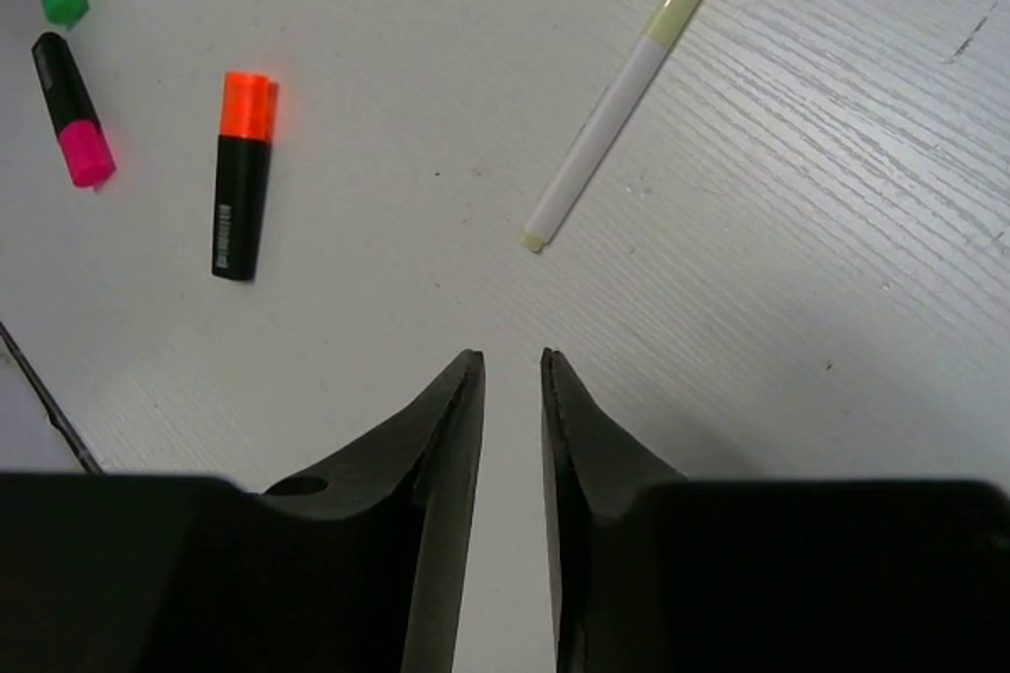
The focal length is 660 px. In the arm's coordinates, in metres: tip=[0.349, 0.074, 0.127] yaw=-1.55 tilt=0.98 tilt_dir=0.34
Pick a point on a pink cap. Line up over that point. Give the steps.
Pink cap: at (85, 147)
Going straight down, the gripper lands at: (652, 343)
Gap right in the image ≈ -0.341 m
Gap up in the image ≈ 0.107 m
Image right, in the arm's axes = (cos(yaw), sin(yaw)) = (cos(-1.55), sin(-1.55)) = (0.021, -1.000)
Image up, in the arm's axes = (-sin(yaw), cos(yaw)) = (1.000, 0.021)
Move = gap right · image right + gap up · image up = -0.341 · (0.021, -1.000) + 0.107 · (1.000, 0.021) = (0.100, 0.343) m
New position = tip + move = (0.349, 0.074) + (0.100, 0.343) = (0.449, 0.417) m
Distance to move = √(0.100² + 0.343²) = 0.357 m
Already lined up (within 0.02 m)? 0.357 ≥ 0.02, so no
